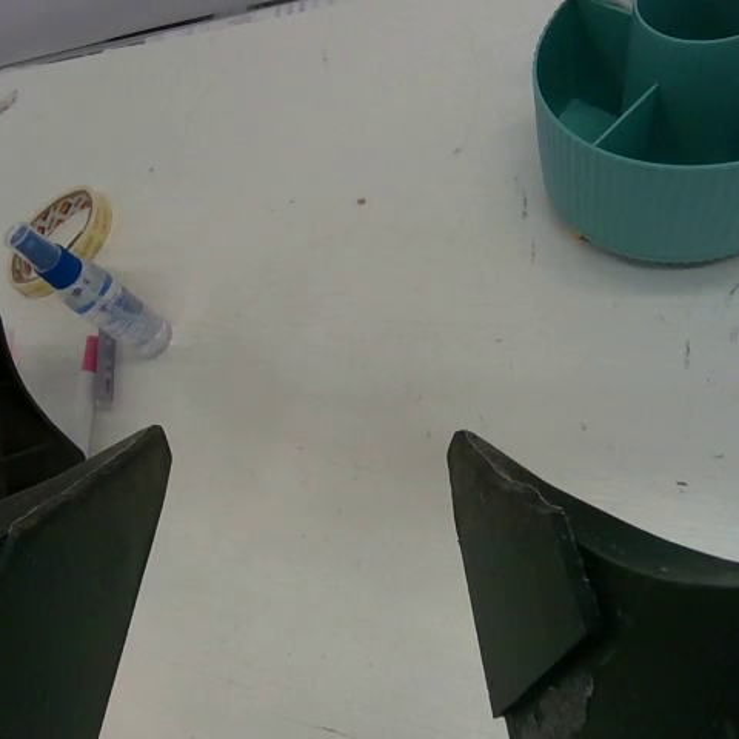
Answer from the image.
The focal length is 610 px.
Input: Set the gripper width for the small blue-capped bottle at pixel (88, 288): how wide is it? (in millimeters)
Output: 31 millimeters.
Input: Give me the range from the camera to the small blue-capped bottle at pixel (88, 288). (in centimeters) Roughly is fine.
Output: 37 centimeters.
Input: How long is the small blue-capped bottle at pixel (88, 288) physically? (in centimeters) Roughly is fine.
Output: 13 centimeters.
